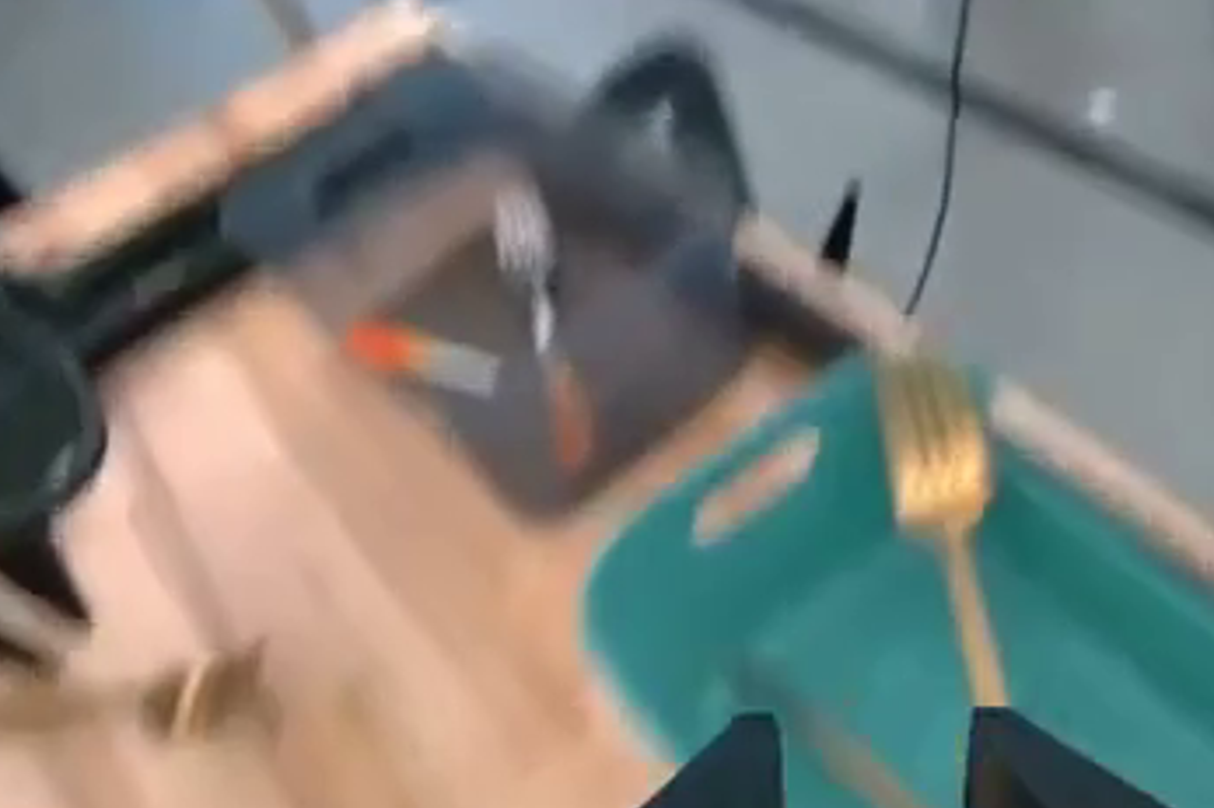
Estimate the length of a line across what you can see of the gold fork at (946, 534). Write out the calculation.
Real size ≈ 10.1 cm
Endpoints: (924, 353), (962, 662)
Apparent size = sqrt((962 - 924)^2 + (662 - 353)^2) = 311 px
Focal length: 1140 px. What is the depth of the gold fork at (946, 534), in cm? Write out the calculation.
Distance from the camera = focal length * real size / apparent size = 1140 * 10.1 / 311 = 37.0 cm
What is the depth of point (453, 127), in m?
0.544
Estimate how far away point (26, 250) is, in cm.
62.5
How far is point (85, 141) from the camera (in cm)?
239.2
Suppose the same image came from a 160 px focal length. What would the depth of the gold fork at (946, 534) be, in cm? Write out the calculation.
Distance from the camera = focal length * real size / apparent size = 160 * 10.1 / 311 = 5.2 cm
